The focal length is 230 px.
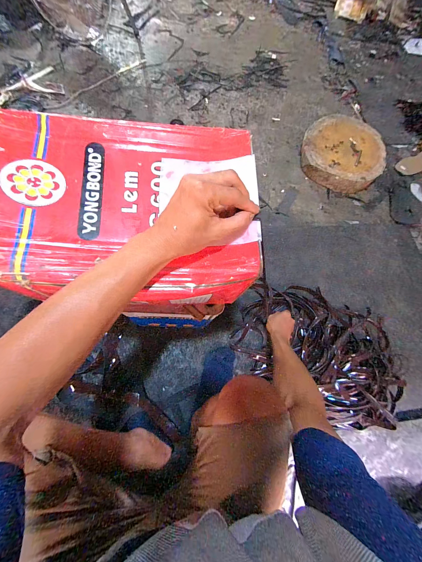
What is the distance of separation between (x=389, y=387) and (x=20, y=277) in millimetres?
881

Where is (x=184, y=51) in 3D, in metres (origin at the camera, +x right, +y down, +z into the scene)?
(-0.136, -1.179, 1.158)

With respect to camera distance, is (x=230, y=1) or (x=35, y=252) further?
(x=230, y=1)

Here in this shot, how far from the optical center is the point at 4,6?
104.0cm

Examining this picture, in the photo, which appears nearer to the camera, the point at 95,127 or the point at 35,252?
the point at 35,252

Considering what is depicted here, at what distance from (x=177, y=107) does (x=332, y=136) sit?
2.337 ft

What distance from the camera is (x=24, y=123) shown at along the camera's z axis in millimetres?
298

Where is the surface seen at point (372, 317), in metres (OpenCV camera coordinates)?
(0.531, 0.120, 0.743)

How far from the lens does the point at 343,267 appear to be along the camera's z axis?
806mm

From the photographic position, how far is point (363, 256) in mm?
824

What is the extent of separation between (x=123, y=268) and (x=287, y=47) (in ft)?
5.62

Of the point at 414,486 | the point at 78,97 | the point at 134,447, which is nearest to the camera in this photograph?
the point at 134,447

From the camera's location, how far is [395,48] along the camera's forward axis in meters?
1.29

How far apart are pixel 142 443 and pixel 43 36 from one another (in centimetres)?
175.3

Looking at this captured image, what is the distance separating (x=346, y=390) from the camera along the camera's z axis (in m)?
0.64

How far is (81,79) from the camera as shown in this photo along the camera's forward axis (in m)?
1.01

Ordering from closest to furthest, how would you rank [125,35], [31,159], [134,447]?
[31,159], [134,447], [125,35]

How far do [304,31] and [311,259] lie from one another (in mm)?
1502

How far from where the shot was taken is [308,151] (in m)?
0.92

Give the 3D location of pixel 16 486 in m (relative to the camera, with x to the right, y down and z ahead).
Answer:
(-0.161, 0.170, 0.187)

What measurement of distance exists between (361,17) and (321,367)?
1947 millimetres

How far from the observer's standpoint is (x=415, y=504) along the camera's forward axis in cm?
58.5

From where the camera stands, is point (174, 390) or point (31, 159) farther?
point (174, 390)
